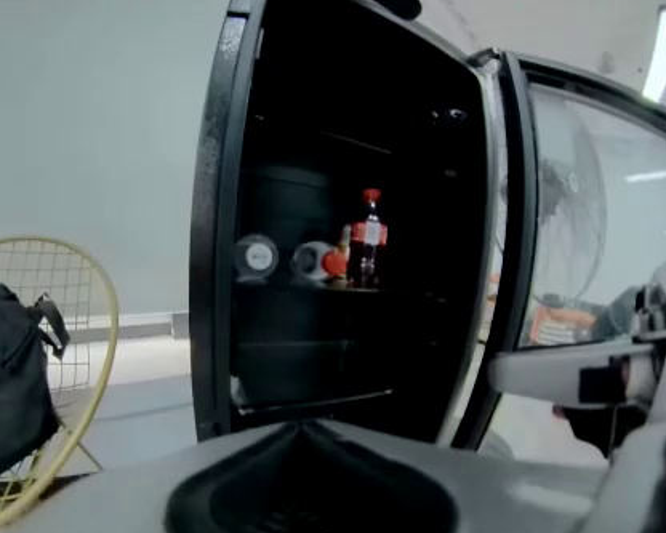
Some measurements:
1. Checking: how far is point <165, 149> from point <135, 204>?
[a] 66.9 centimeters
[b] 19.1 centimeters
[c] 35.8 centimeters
b
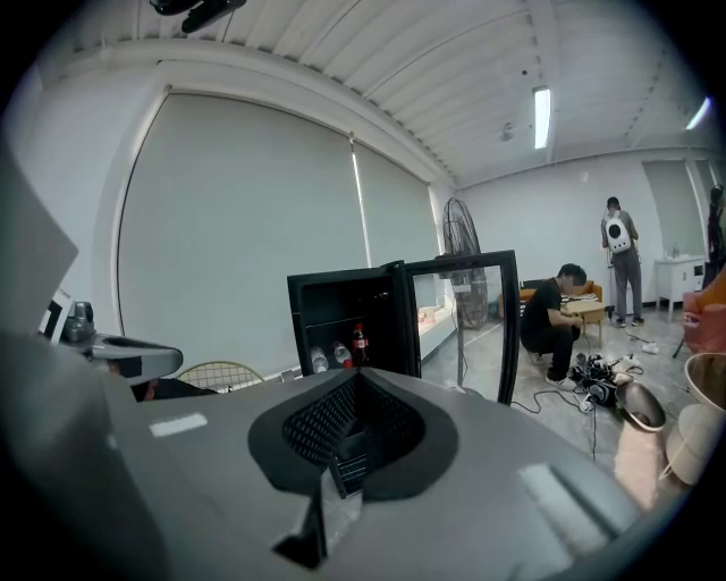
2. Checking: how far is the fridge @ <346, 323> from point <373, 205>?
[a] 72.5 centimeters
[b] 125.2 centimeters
b
